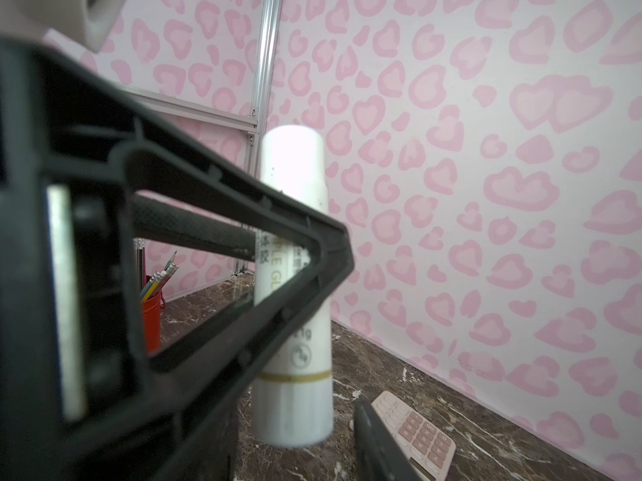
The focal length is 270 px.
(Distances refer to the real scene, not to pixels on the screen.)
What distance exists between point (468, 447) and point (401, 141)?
20.34 inches

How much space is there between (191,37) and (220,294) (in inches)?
20.99

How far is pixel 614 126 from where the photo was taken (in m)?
0.442

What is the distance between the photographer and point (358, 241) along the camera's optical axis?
2.149 ft

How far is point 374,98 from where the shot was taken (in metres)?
0.599

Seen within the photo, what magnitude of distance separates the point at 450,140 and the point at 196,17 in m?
0.559

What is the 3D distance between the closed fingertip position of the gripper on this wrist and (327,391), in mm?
13

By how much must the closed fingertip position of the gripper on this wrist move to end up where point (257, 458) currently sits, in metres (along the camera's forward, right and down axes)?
(0.247, -0.072, 0.213)

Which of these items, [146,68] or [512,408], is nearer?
[146,68]

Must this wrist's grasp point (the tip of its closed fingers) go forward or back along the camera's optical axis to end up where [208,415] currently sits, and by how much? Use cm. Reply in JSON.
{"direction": "back", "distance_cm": 4.4}

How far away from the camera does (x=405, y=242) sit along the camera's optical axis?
0.605 metres

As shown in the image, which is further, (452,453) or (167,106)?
(167,106)

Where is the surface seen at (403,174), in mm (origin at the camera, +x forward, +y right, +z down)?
(591, 169, -130)

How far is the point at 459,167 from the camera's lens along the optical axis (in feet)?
1.772

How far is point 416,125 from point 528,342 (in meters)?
0.429

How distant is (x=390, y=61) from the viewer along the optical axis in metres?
0.574

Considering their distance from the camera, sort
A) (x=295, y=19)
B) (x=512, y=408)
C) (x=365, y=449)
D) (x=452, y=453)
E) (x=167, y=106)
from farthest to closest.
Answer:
1. (x=295, y=19)
2. (x=512, y=408)
3. (x=167, y=106)
4. (x=452, y=453)
5. (x=365, y=449)

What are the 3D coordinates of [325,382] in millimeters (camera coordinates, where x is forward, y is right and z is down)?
(95, 1, 47)

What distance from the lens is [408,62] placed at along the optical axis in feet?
1.836

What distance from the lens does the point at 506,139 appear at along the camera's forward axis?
50.3cm

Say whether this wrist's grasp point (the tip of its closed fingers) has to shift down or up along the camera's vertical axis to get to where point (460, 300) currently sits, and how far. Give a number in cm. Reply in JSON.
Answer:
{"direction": "down", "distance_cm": 6.0}

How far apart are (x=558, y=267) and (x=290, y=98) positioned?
2.104 ft

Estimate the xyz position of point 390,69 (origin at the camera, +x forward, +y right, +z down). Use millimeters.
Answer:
(577, 140, -332)

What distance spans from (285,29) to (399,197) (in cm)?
49.0

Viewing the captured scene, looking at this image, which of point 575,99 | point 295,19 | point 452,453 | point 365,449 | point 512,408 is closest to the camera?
point 365,449

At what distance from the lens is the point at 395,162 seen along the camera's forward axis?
594mm

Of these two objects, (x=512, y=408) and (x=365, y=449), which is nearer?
(x=365, y=449)
